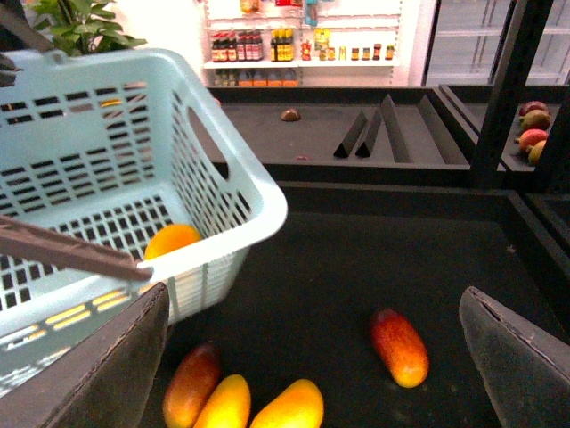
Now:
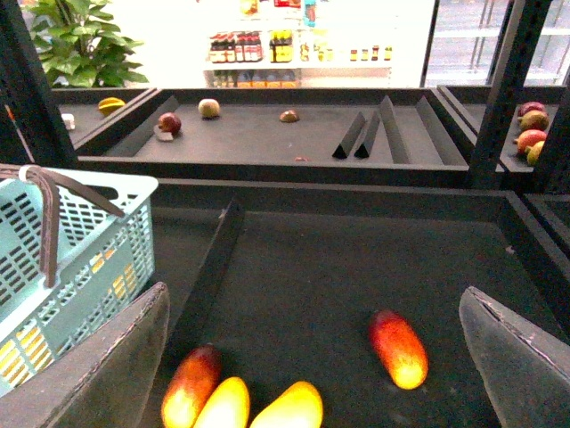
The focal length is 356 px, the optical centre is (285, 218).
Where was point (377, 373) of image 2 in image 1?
[378, 371]
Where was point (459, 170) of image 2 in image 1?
[460, 169]
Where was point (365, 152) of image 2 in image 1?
[367, 151]
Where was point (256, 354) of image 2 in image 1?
[257, 352]
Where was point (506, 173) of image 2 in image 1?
[507, 172]
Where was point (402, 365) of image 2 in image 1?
[402, 363]
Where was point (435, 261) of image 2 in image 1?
[436, 260]
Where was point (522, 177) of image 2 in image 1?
[523, 177]
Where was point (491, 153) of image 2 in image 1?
[492, 153]
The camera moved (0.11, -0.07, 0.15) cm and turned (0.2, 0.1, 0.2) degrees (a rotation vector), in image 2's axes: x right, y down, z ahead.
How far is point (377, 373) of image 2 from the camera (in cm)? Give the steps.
Match in image 1: (378, 371)
Lens distortion: small
With the camera's turn undone = (378, 371) rotated by (-0.2, -0.1, -0.2) degrees = (378, 372)
Parallax in x = 378 − 377 = 1 px, too small to triangulate
Depth by eye ≈ 50.5 cm
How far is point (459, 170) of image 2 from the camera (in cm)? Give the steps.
Match in image 1: (460, 169)
Lens distortion: small
With the camera's turn undone = (460, 169) rotated by (-0.2, -0.1, -0.2) degrees = (459, 170)
Parallax in x = 459 − 459 = 0 px, too small to triangulate
Depth by eye ≈ 84.9 cm
